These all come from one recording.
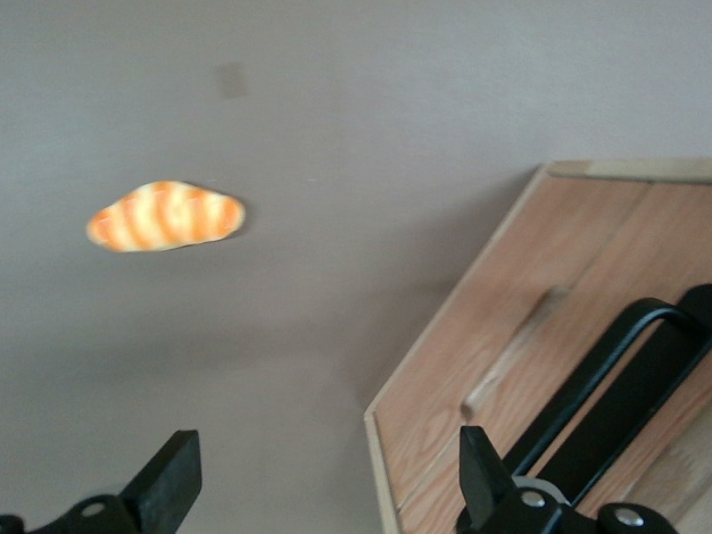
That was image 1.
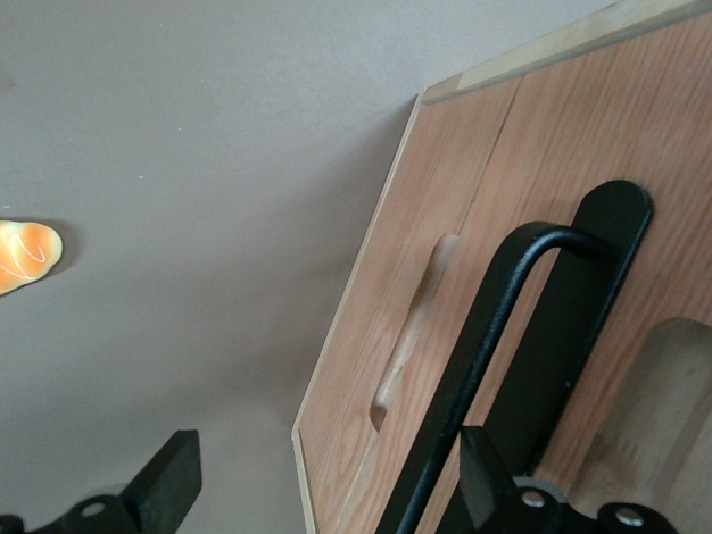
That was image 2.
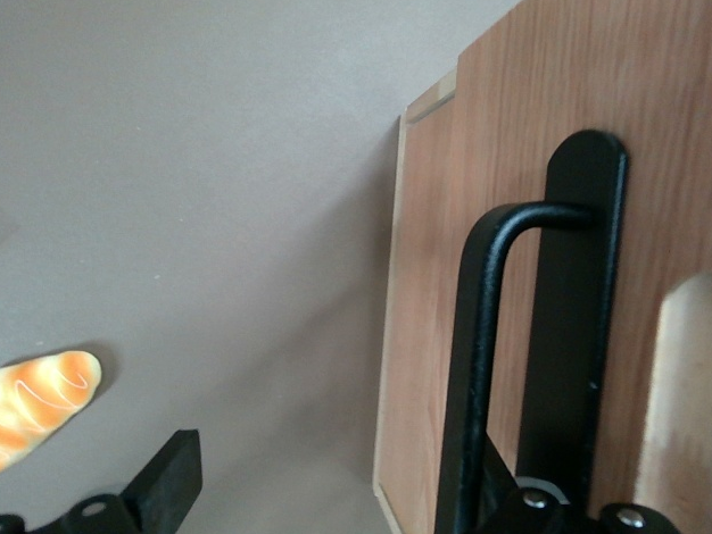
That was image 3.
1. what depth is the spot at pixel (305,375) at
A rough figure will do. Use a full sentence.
From where the picture was taken, the spot at pixel (305,375) is about 370 millimeters away.
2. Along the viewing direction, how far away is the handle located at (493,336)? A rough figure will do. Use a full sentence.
Looking through the camera, the handle located at (493,336) is about 115 millimeters away.
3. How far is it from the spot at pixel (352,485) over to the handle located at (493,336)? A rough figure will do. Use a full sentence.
The distance from the spot at pixel (352,485) to the handle located at (493,336) is 329 millimeters.
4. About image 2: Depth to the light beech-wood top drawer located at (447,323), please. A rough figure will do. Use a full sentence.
The depth of the light beech-wood top drawer located at (447,323) is 219 millimeters.
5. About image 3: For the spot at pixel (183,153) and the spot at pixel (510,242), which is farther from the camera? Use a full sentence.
Of the spot at pixel (183,153) and the spot at pixel (510,242), the one farther from the camera is the spot at pixel (183,153).
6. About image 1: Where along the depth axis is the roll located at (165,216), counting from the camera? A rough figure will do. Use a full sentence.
Looking through the camera, the roll located at (165,216) is about 395 millimeters away.
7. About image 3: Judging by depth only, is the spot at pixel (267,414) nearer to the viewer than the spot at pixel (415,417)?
No.
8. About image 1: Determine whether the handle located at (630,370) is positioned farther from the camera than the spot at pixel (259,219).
No.
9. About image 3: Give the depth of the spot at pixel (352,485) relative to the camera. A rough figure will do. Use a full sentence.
The spot at pixel (352,485) lies at roughly 390 millimeters from the camera.
